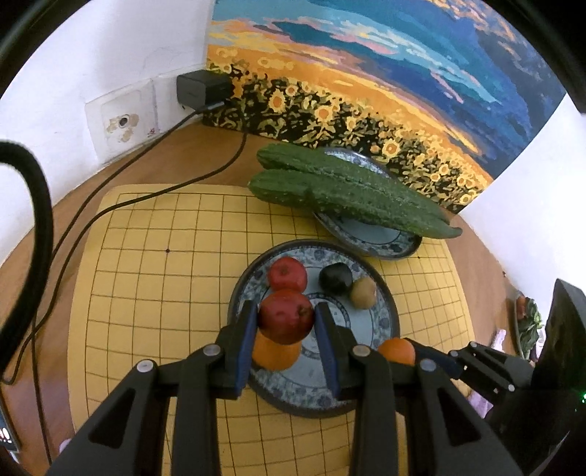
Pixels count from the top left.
Seen from the camera, the spot at column 442, row 295 lies at a depth of 0.231 meters.
Seen from the camera, the red fruit located at column 286, row 317 lies at a depth of 0.109 meters.
Seen from the camera, the spot at column 187, row 216 lies at a depth of 0.198 meters.
Seen from the camera, the spot at column 342, row 330 lies at a depth of 0.094 meters.
